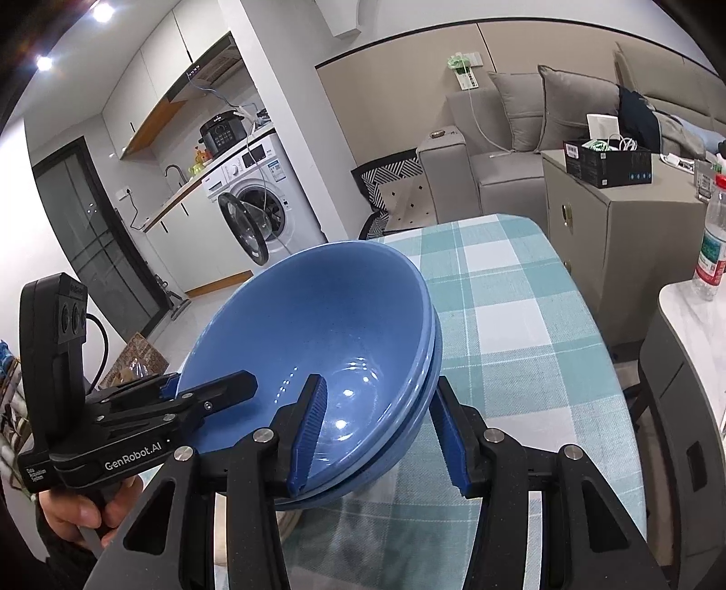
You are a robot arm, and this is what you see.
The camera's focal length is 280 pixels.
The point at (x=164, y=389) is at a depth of 155 millimeters.
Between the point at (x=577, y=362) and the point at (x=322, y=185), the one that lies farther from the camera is the point at (x=322, y=185).
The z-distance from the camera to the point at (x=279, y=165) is 1202 millimeters.
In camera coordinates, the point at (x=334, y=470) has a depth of 85 millimeters.
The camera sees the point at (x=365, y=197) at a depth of 1758 millimeters.
